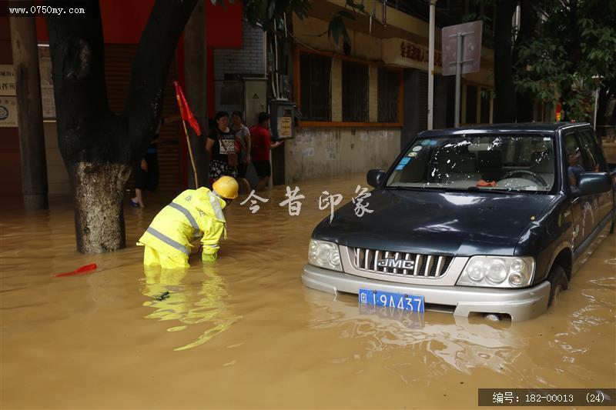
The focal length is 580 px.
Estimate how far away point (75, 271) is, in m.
5.570
